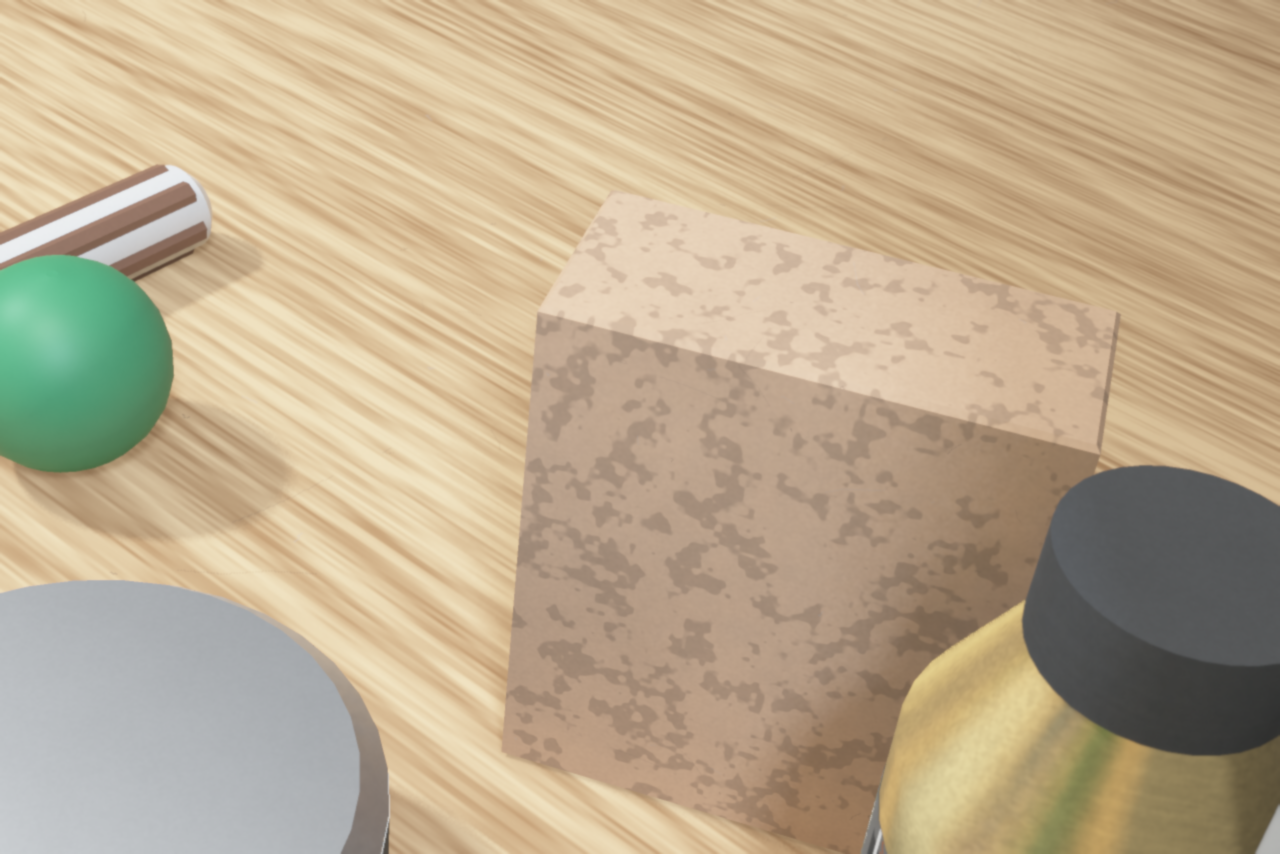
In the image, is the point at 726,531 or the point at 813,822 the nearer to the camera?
the point at 726,531

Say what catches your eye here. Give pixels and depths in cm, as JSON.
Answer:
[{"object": "box", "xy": [775, 504], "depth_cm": 25.2}]

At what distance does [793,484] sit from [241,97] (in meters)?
0.258

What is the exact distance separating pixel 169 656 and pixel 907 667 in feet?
0.348

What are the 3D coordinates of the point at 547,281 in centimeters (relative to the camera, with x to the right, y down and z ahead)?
(-2.1, -3.2, 40.8)

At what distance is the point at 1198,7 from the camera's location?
561 mm

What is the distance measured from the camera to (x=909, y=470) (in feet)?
0.795

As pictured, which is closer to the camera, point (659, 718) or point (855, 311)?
point (855, 311)

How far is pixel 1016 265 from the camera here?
43.4 centimetres

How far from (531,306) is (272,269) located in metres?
0.057

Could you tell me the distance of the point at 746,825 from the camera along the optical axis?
294 mm

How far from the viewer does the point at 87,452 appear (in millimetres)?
327

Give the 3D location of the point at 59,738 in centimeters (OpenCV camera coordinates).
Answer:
(-7.9, 4.2, 24.8)

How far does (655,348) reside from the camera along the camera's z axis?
24.3 cm

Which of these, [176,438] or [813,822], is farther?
[176,438]

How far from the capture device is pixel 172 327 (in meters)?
0.381

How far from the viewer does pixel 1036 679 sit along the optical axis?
7.56 inches
